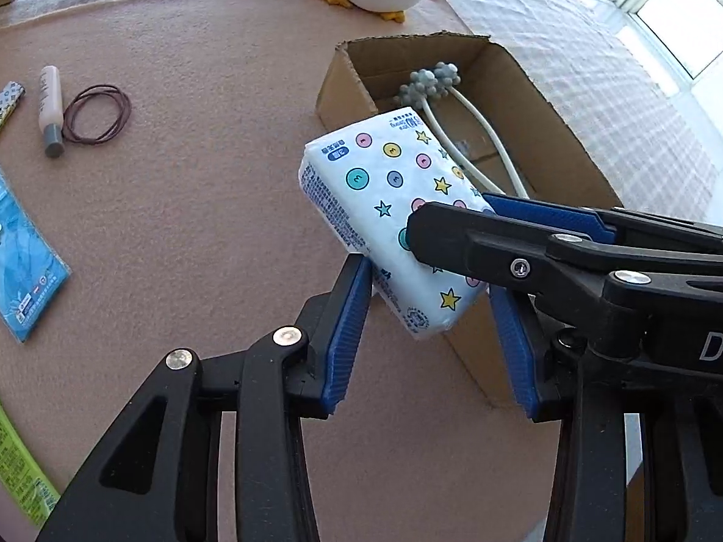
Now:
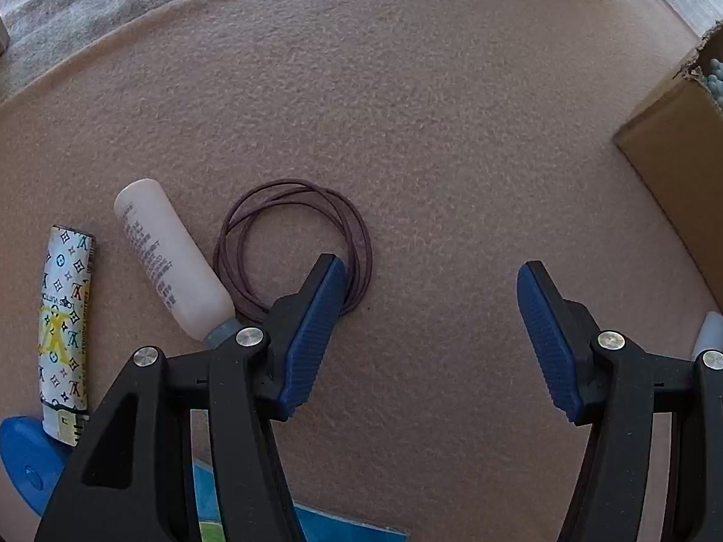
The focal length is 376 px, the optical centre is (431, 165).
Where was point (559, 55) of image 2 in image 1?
[305, 58]
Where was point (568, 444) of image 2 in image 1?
[185, 277]
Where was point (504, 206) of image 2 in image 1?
[205, 123]
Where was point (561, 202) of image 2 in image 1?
[246, 131]
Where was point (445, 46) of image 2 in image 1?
[222, 43]
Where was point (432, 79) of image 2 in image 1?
[202, 57]
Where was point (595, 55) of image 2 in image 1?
hidden
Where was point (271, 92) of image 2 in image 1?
[123, 50]
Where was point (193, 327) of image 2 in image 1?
[43, 123]
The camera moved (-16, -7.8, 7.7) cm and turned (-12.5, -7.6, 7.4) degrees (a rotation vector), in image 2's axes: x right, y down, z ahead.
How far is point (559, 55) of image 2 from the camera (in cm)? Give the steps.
In image 1: (305, 58)
Lens distortion: too large to triangulate
Estimated depth: about 20.9 cm
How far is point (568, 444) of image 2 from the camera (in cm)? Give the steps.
In image 1: (185, 277)
Lens distortion: too large to triangulate
Estimated depth: about 11.6 cm
